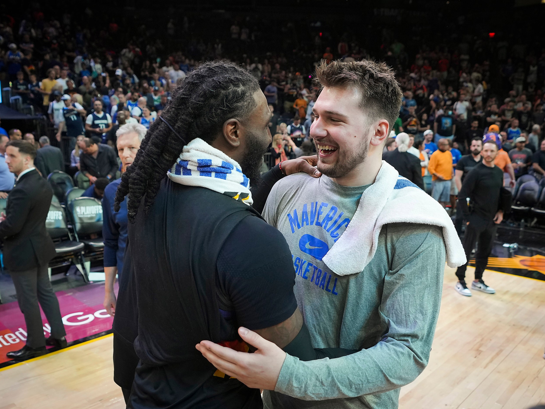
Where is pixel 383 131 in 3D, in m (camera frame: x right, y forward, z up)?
(0.36, 1.42, 0.24)

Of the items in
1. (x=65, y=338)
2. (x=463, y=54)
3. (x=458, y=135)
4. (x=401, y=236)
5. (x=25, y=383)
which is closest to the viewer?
(x=401, y=236)

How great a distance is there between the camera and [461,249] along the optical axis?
129 centimetres

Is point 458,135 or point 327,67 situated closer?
point 327,67

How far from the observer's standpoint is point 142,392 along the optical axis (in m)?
1.23

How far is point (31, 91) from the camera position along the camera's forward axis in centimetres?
1069

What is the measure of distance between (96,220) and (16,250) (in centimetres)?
231

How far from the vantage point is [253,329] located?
3.49ft

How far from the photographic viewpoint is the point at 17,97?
10.6 meters

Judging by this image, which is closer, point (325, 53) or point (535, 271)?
point (535, 271)

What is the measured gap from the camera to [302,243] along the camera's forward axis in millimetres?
1480

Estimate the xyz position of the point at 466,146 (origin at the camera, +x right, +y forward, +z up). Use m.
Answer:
(5.35, 12.16, 1.59)

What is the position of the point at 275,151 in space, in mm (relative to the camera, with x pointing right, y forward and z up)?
(54, 8735, 1051)

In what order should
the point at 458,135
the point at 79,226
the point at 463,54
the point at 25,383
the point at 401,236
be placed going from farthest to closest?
the point at 463,54
the point at 458,135
the point at 79,226
the point at 25,383
the point at 401,236

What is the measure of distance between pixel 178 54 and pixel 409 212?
15794mm

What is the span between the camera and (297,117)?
38.8 feet

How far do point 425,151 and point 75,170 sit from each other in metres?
7.32

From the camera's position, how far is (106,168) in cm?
714

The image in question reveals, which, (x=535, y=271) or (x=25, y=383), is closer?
(x=25, y=383)

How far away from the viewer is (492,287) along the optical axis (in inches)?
221

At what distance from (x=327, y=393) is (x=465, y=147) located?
1253cm

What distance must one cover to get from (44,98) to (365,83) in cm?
1091

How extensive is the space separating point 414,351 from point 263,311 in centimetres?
44
